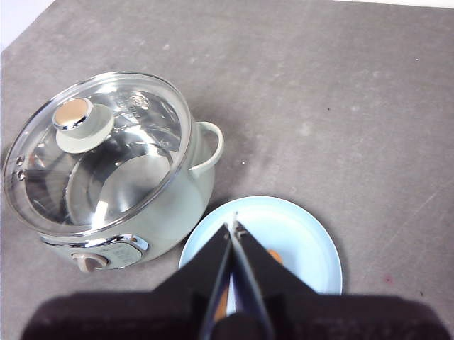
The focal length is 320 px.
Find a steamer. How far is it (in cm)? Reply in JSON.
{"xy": [202, 188], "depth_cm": 41.3}
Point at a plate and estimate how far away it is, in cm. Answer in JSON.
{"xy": [297, 234], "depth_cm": 42.5}
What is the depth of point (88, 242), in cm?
34.2
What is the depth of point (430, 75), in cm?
52.3
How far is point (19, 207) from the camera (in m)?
0.37
